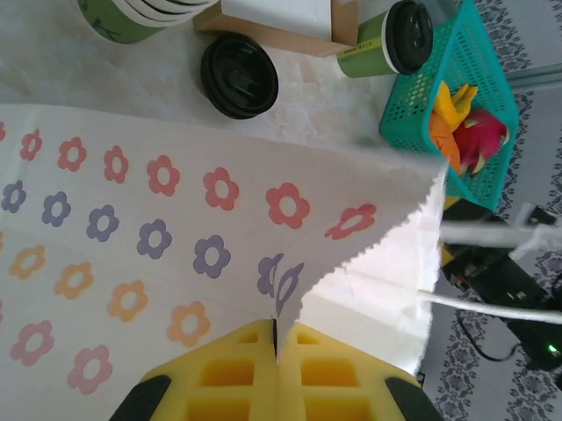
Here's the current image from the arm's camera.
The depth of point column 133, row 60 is 334 mm.
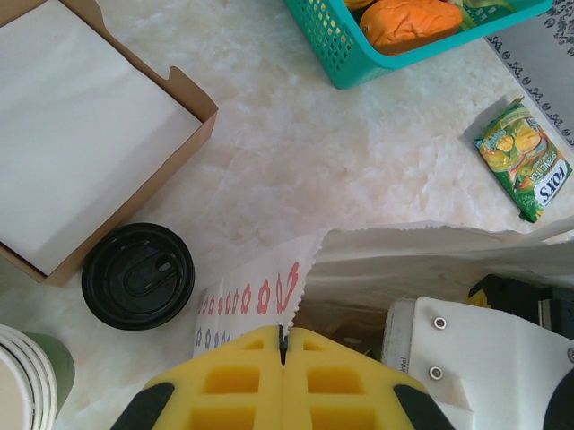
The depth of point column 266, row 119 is 409 mm.
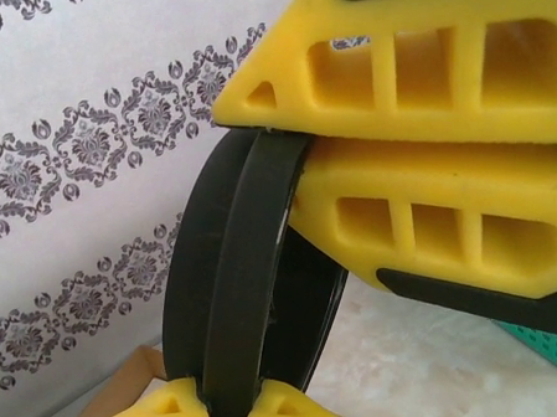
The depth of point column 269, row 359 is 143 mm.
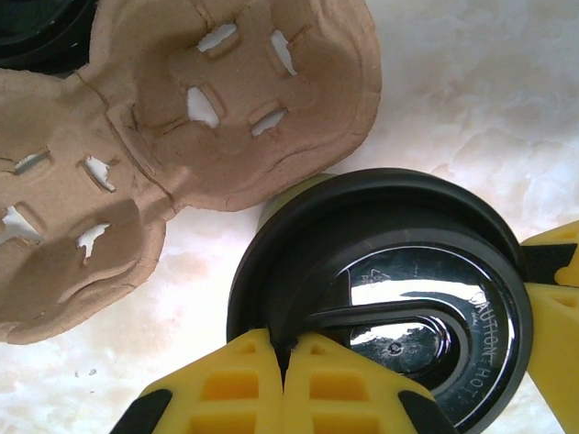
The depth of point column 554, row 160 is 214 mm.
